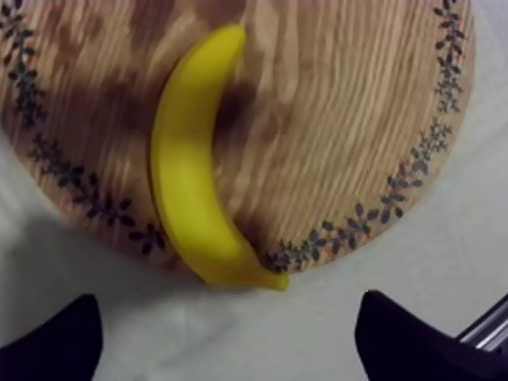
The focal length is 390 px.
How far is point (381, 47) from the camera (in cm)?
22.4
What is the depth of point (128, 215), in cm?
23.8
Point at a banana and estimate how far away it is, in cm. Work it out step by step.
Position in the image: (190, 182)
Edges: (188, 53), (229, 285)
Span in the image = sqrt((229 - 188)**2 + (285 - 53)**2) = 236 px
Physical span ~ 13.5 cm
Distance = focal length * physical span / span in the image = 390 * 13.5 / 236 = 22.3 cm
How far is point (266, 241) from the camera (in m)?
0.244
